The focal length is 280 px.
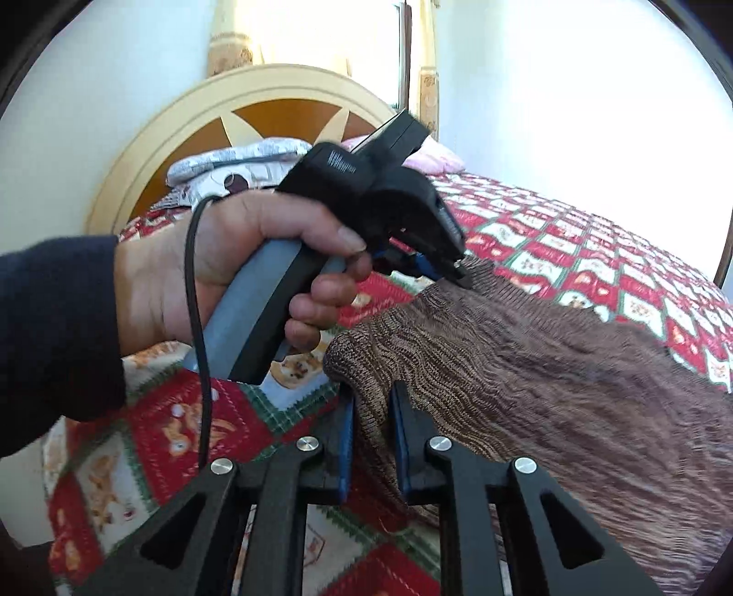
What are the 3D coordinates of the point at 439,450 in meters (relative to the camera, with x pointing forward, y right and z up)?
(0.072, 0.020, -0.038)

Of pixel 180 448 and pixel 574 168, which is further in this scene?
pixel 574 168

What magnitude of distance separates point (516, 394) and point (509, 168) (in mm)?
2251

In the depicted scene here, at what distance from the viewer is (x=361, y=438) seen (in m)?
0.105

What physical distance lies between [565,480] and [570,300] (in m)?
0.244

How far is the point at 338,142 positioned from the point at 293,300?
139.6 centimetres

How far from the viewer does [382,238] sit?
0.156 meters

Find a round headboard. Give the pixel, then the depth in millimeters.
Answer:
(284, 109), 948 millimeters

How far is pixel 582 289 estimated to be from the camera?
29.2cm

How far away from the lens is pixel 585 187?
141.4cm

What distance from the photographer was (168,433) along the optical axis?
0.136 m

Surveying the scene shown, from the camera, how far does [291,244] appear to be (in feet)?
0.441

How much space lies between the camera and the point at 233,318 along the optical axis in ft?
0.396

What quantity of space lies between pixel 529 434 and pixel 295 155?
976 mm

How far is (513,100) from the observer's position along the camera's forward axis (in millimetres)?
1442

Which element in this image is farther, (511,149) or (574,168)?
(511,149)

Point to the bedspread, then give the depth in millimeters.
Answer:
(572, 239), 479 millimeters

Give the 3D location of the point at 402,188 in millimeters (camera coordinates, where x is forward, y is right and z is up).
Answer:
(122, 15, 59)

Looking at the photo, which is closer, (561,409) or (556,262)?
(561,409)
